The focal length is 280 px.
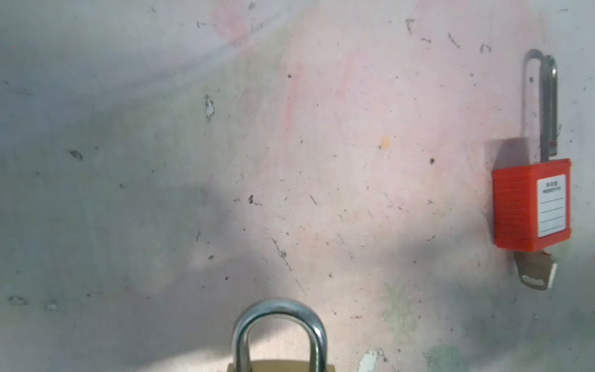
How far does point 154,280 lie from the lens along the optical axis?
0.099 meters

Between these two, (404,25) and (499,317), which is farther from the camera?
(499,317)

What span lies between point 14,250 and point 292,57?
0.393 feet

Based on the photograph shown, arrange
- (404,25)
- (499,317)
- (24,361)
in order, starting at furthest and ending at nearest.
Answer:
1. (499,317)
2. (404,25)
3. (24,361)

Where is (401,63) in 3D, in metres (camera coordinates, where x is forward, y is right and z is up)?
(0.152, 0.050, 0.054)

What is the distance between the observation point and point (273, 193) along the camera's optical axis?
121 mm

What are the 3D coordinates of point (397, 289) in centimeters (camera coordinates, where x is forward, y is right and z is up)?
(14.8, 5.3, -5.3)

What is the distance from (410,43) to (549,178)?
0.347 ft

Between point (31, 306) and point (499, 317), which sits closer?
point (31, 306)

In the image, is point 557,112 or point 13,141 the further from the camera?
point 557,112

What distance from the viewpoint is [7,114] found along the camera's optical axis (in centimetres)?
8.5

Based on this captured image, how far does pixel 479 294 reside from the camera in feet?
0.575

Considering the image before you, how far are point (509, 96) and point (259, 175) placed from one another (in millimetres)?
164

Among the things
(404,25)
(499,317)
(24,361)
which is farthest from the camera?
(499,317)

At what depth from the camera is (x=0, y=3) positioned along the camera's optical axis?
0.087 m

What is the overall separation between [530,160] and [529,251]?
2.42 inches

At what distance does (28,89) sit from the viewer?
88 mm

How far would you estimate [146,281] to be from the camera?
9.8cm

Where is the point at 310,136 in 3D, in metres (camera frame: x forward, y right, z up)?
(0.129, 0.005, 0.019)

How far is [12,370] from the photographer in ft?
0.259

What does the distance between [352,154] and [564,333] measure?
9.04 inches

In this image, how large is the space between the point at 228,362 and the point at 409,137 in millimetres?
133

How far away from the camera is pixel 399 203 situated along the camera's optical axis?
0.490 ft
